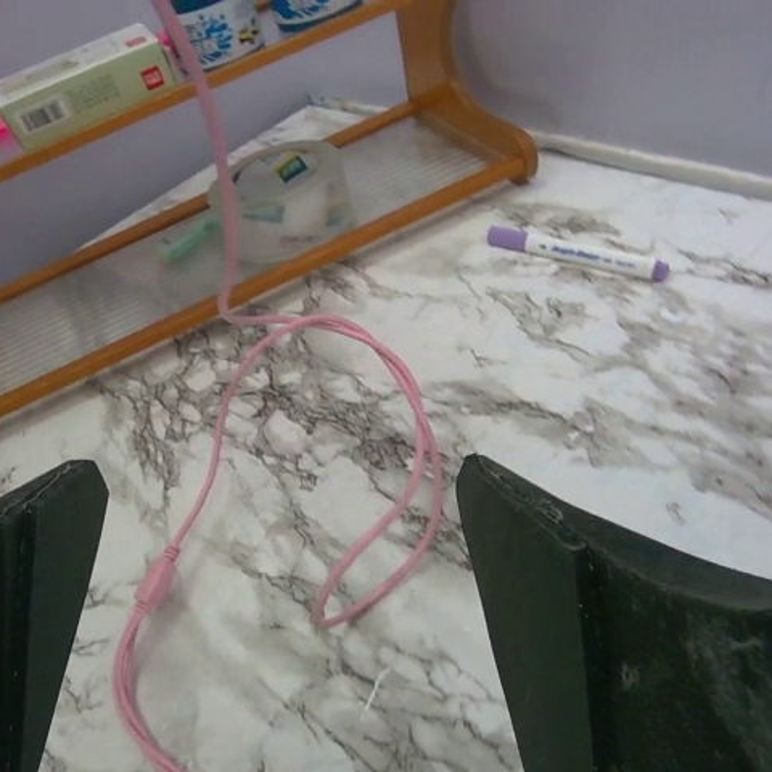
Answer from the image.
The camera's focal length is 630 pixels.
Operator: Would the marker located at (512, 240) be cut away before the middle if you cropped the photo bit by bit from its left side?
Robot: No.
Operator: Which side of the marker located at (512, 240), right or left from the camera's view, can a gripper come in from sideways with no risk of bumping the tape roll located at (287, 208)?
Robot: Right.
